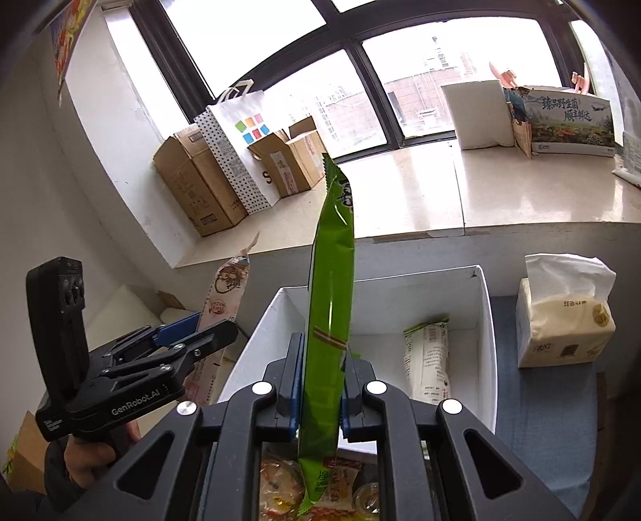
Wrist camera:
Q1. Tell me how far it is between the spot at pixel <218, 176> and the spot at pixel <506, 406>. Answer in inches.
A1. 35.0 in.

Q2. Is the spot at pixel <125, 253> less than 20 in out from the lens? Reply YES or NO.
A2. NO.

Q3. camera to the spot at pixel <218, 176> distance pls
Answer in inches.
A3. 28.0 in.

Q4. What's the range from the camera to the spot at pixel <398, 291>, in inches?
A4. 11.8 in.

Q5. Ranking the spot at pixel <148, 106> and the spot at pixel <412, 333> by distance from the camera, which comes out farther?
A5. The spot at pixel <148, 106>.

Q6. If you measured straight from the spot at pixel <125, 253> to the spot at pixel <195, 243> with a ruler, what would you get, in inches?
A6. 22.3 in.

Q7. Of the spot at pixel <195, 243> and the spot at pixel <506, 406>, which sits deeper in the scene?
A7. The spot at pixel <195, 243>.

